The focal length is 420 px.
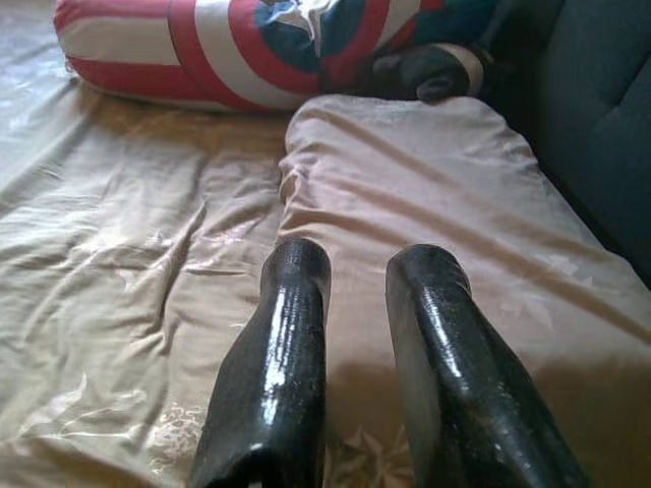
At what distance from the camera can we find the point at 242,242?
56.8 centimetres

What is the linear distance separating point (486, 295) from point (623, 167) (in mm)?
410

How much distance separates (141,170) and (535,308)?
60.5cm

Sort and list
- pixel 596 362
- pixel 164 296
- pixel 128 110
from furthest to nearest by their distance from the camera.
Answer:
pixel 128 110 > pixel 164 296 > pixel 596 362

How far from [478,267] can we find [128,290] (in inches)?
15.70

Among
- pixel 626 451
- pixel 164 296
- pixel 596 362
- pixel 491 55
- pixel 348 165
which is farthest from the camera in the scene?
pixel 491 55

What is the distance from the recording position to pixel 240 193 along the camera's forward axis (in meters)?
0.65

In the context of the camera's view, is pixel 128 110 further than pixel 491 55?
No

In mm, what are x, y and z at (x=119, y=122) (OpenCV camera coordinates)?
(-398, -230, 756)

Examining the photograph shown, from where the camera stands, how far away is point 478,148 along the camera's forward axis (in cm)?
59.8

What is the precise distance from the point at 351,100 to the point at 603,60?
40.9 cm

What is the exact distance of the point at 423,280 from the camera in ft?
0.27

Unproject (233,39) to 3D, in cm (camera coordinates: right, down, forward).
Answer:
(-17.3, -36.2, 71.0)

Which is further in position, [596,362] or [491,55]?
[491,55]

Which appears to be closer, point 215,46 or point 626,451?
point 626,451

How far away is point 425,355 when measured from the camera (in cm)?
6.8

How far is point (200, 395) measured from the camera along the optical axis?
16.00 inches

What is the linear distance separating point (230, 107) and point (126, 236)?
36.8cm

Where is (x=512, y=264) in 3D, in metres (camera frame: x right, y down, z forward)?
(0.182, 0.020, 0.412)

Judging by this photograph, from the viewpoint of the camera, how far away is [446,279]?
8.1 centimetres

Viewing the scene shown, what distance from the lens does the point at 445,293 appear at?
0.08 meters

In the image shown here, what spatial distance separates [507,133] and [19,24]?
1.16m

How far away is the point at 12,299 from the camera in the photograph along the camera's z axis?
45.6 cm
